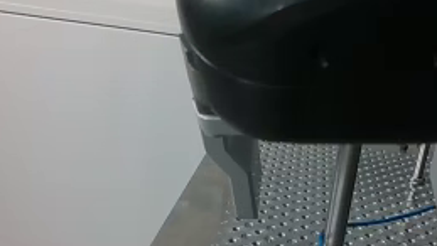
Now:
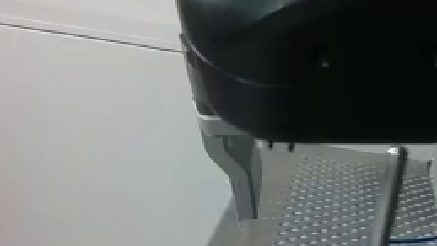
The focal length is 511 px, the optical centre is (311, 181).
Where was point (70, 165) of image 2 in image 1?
[29, 152]
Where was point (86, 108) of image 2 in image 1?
[44, 91]
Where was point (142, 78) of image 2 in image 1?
[101, 57]
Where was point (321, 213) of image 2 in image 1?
[286, 195]
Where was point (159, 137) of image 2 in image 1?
[122, 119]
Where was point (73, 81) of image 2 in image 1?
[27, 63]
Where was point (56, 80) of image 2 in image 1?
[9, 61]
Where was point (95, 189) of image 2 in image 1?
[58, 176]
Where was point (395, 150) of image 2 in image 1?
hidden
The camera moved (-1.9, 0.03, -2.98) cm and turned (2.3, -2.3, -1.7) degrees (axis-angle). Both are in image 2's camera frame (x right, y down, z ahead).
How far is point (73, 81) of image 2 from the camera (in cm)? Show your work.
Same point in image 1: (27, 63)
Lens distortion: small
Corrected for the turn = (27, 63) rotated by (-2.3, 2.3, 1.7) degrees = (59, 79)
Parallax in x = 59 − 73 = -14 px
Pixels from centre = 59 − 311 = -252 px
Depth = (focal length × move right − pixels from centre × move ahead) ÷ parallax = (511 × (-1.9) − (-252) × (-2.98)) ÷ (-14) = (-970.9 − 750.96) ÷ (-14) = -1721.86 ÷ (-14) = 123.0 cm
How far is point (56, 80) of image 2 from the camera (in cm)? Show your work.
Same point in image 1: (9, 61)
Lens distortion: small
Corrected for the turn = (9, 61) rotated by (-2.3, 2.3, 1.7) degrees = (42, 77)
Parallax in x = 42 − 56 = -14 px
Pixels from centre = 42 − 311 = -269 px
Depth = (focal length × move right − pixels from centre × move ahead) ÷ parallax = (511 × (-1.9) − (-269) × (-2.98)) ÷ (-14) = (-970.9 − 801.62) ÷ (-14) = -1772.52 ÷ (-14) = 126.6 cm
